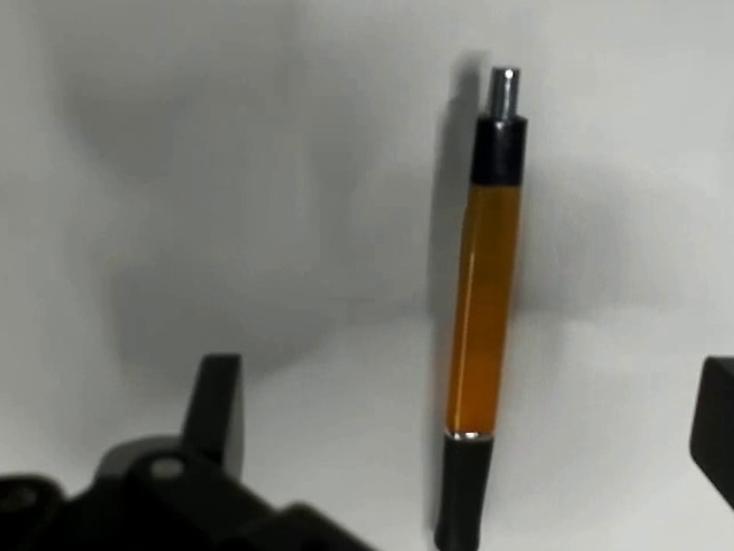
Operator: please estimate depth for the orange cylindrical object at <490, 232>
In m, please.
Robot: 0.172 metres, roughly.
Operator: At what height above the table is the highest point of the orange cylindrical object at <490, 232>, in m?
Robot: Its top is 0.020 metres up.
